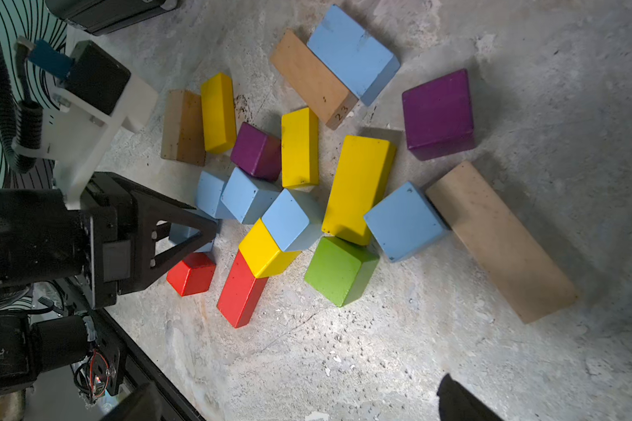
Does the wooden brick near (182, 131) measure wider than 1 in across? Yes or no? Yes
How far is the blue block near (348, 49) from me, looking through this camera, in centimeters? About 18.0 cm
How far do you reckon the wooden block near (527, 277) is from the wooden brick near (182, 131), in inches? About 10.5 in
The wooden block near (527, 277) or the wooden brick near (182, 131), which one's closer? The wooden block
